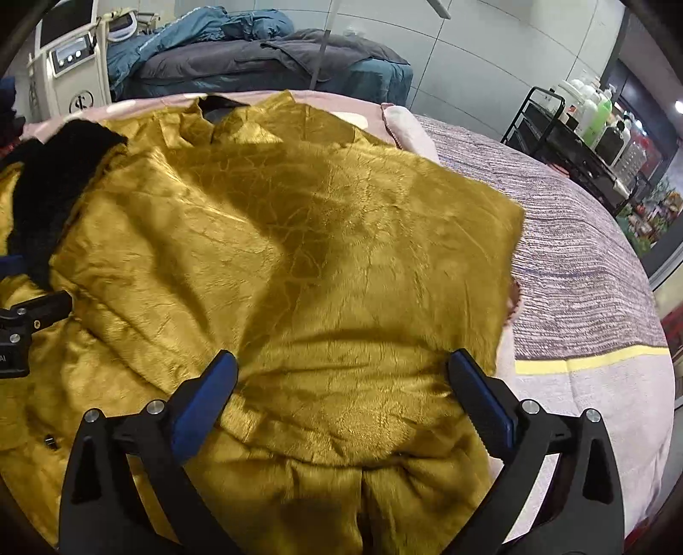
What is the depth value of the point at 426,75? Measure in mm. 915
What is the depth value of the point at 334,341? Measure in mm. 103
What is the depth value of the point at 348,453? Measure in mm. 86
